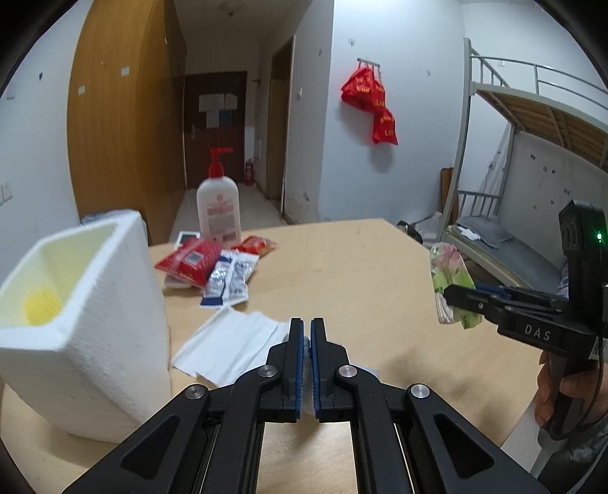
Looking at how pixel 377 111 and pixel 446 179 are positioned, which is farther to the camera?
pixel 446 179

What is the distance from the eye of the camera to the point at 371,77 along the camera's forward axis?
1.194 m

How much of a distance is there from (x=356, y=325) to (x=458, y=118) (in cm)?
260.5

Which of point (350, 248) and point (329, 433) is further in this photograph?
point (350, 248)

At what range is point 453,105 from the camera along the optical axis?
5.178 ft

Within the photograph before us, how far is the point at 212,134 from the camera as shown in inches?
127.79

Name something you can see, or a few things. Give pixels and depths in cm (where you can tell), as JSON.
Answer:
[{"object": "white foam box", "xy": [95, 323]}, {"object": "pump bottle", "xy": [219, 205], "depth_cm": 39.7}]

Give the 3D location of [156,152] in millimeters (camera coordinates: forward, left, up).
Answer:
(1587, 1321, 994)

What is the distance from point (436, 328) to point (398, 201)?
1904 millimetres

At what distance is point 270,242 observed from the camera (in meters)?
0.458

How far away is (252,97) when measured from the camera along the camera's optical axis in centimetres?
312.2

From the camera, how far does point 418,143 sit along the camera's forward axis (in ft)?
5.605

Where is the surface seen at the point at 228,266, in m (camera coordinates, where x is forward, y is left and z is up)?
(0.374, 0.127, -0.003)

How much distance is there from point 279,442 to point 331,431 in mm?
51

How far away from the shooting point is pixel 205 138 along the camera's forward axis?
3238mm

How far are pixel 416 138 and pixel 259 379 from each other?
2208 millimetres

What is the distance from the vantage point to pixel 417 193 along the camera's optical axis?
2.007 metres
